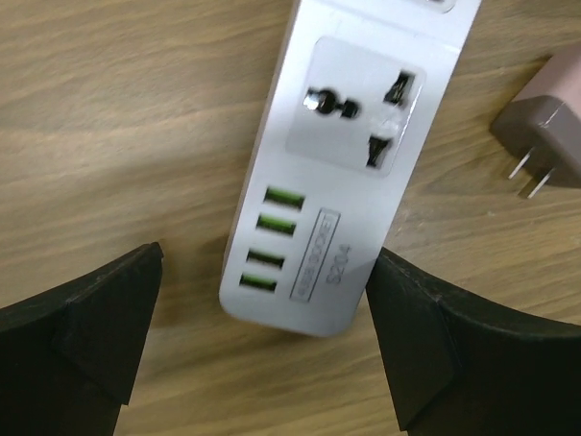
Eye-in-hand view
The plug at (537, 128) stays where it is. Does the white power strip need to be moved left or right to reach it?

right

Is the white power strip located up or down from the plug, as seen in the picture?

up

Would the fingertips stop short of being level with the plug if the gripper moved 7 cm the way it points? (yes/no)

no

